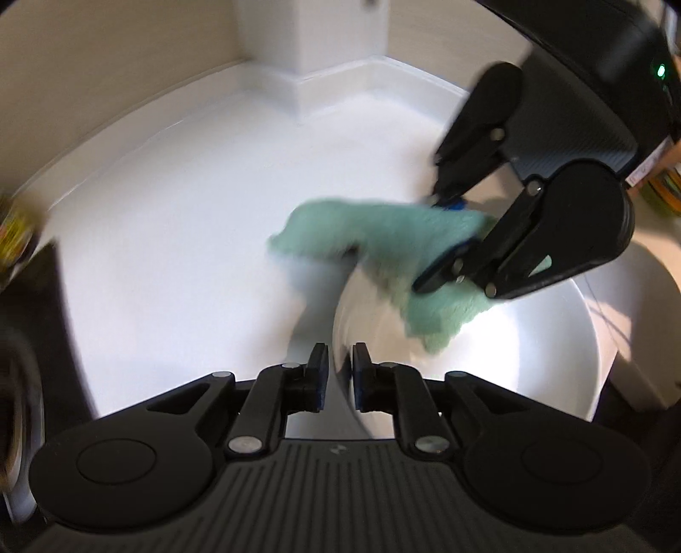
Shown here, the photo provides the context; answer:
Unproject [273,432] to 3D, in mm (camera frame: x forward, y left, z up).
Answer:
(65, 15, -33)

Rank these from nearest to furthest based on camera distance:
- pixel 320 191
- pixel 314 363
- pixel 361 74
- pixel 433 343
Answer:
pixel 314 363 → pixel 433 343 → pixel 320 191 → pixel 361 74

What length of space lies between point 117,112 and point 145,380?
1.469 ft

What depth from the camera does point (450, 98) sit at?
39.8cm

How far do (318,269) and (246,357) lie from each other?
0.118 m

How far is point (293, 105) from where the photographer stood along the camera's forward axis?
0.472 m

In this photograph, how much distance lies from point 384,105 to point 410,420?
572mm

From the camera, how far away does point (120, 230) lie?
366 mm

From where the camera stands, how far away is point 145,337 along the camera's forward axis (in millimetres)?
288

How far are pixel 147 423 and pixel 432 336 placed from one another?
0.607ft

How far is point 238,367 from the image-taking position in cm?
27.5

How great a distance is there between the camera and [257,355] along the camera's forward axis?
0.282m

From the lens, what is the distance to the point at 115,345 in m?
0.280

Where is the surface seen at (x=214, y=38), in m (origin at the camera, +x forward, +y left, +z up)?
(0.390, 0.220, 0.434)

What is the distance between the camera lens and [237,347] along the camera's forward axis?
28.6 cm

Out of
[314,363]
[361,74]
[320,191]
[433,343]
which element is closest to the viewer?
[314,363]

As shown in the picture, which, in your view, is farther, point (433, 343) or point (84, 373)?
point (84, 373)

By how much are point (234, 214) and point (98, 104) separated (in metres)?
0.339

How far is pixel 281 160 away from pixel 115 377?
1.188ft

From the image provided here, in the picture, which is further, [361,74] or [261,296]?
[361,74]

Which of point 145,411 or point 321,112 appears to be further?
point 321,112

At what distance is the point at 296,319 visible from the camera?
0.302m

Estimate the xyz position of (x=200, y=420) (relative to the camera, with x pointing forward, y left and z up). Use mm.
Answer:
(66, 34, -33)
